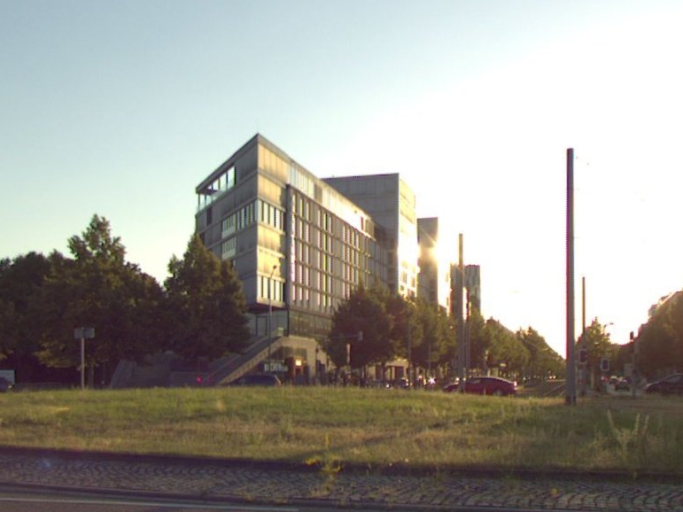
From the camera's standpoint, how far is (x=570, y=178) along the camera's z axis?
31069 mm

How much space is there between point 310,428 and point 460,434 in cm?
328

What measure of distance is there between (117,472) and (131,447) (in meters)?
2.14

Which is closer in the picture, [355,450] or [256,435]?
[355,450]

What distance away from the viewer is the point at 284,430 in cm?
1520

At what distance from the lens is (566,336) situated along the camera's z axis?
1193 inches

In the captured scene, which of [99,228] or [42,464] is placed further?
[99,228]

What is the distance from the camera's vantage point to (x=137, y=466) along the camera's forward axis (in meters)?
10.9

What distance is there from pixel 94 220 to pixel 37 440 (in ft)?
186

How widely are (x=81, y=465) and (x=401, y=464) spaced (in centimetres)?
411

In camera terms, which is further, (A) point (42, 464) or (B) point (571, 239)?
(B) point (571, 239)

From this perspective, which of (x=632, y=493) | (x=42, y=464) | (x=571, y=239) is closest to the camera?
(x=632, y=493)

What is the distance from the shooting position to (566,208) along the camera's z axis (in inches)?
1219

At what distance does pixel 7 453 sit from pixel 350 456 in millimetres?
5063

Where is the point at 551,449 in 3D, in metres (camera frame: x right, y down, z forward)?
(2.88, 2.61, 12.39)

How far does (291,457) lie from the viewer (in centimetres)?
1112

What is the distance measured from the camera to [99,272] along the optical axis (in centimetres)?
6397

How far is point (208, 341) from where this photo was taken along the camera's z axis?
220 ft

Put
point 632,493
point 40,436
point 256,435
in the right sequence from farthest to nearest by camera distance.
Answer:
point 256,435 > point 40,436 > point 632,493

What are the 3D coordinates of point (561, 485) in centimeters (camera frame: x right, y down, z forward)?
(237, 244, 973)

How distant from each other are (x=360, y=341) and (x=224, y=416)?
190ft

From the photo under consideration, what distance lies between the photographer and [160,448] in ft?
39.7

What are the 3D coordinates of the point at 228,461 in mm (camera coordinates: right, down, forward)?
(-1449, 2549, 11039)
